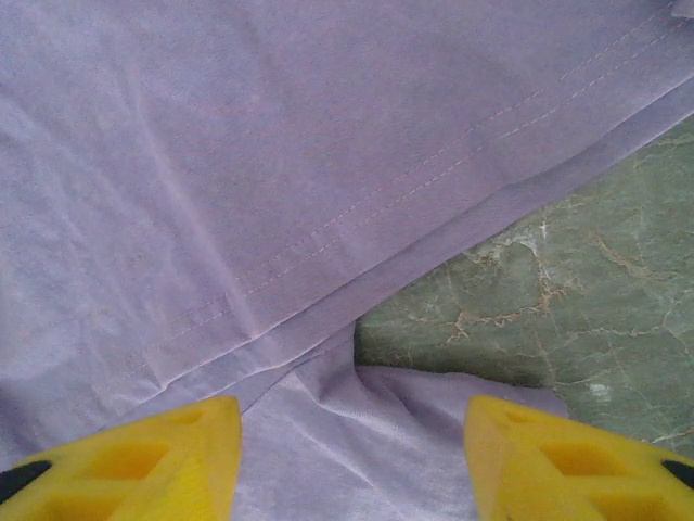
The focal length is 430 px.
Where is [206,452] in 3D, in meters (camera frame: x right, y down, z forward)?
(-0.025, 0.034, 0.073)

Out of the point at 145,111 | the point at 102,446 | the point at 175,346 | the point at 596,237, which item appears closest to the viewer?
the point at 102,446

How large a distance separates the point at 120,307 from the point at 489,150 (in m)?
0.167

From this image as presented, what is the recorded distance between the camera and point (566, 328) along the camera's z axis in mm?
151

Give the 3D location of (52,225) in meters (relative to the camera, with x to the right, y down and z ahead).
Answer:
(-0.132, -0.014, 0.185)

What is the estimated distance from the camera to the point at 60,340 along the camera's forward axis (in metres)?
0.200

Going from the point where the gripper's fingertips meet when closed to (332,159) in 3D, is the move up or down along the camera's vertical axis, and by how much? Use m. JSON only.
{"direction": "up", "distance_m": 0.071}

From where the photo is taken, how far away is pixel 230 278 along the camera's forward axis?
174 mm

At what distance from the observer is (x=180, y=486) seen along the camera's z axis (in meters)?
0.063

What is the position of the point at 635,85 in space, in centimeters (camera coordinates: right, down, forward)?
(8.8, -5.3, 12.9)

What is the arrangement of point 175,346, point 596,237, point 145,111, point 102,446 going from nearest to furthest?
point 102,446, point 596,237, point 145,111, point 175,346

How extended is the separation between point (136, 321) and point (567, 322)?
0.178 meters

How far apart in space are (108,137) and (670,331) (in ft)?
0.728

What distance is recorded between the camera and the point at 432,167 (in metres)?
0.148

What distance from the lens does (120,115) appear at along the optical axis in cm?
16.7

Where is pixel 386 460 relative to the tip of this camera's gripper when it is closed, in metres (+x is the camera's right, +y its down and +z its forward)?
(0.013, 0.045, 0.073)

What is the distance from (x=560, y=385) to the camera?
0.514 ft

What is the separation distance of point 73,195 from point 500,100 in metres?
0.175

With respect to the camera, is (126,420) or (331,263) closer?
(331,263)

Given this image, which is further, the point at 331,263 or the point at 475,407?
the point at 331,263

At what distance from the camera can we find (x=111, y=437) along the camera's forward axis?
71 mm

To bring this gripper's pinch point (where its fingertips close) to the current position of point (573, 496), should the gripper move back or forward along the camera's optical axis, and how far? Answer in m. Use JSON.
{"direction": "back", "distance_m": 0.038}

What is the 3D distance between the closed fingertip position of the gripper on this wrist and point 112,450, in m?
0.047

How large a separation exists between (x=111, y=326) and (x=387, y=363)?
0.127m

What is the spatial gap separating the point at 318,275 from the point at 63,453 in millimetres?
107

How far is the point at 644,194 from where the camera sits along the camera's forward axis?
5.36 inches

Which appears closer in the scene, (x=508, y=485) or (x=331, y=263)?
(x=508, y=485)
